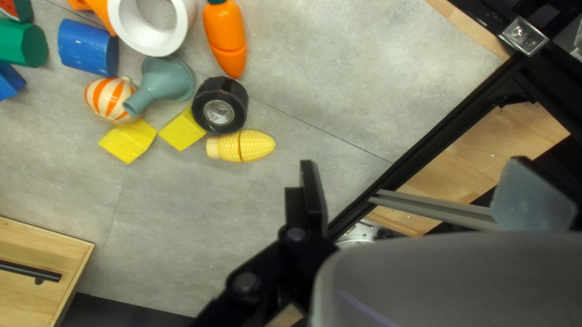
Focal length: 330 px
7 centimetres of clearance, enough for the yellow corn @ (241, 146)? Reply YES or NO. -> YES
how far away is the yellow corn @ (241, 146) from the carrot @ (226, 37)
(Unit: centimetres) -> The Euclidean distance from the carrot @ (226, 37) to the yellow corn @ (241, 146) measures 12.1 centimetres.
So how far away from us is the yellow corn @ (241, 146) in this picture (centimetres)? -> The distance from the camera to the yellow corn @ (241, 146) is 36.2 centimetres.
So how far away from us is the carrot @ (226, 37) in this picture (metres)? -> The camera sees the carrot @ (226, 37) at a depth of 0.280 metres.
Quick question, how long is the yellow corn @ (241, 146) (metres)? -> Tip to tip, the yellow corn @ (241, 146) measures about 0.079 metres.
